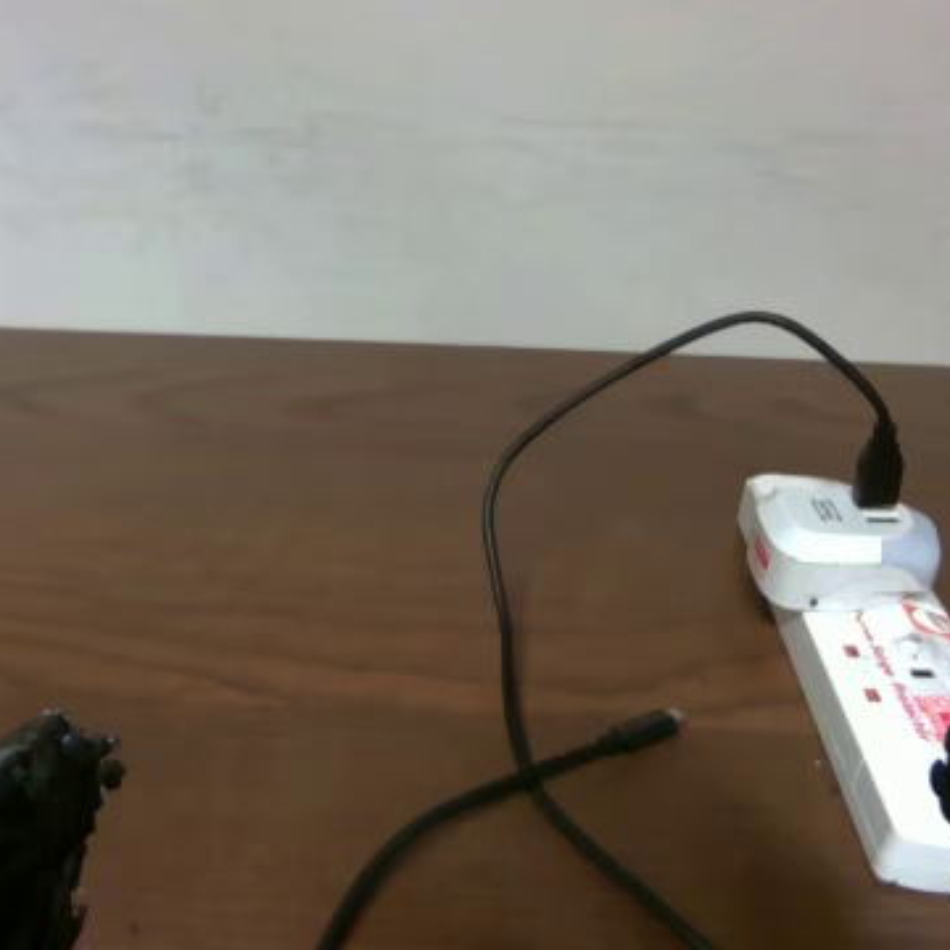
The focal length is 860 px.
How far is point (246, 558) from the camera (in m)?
0.394
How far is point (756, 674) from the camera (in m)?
0.336
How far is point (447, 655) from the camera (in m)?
0.342
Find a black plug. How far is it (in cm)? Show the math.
Location: (880, 471)
Endpoints: (873, 507), (887, 421)
Apparent span = sqrt((887 - 873)**2 + (507 - 421)**2) = 87 px
True span ~ 3.4 cm
Depth = focal length * true span / apparent span = 860 * 3.4 / 87 = 33.6 cm
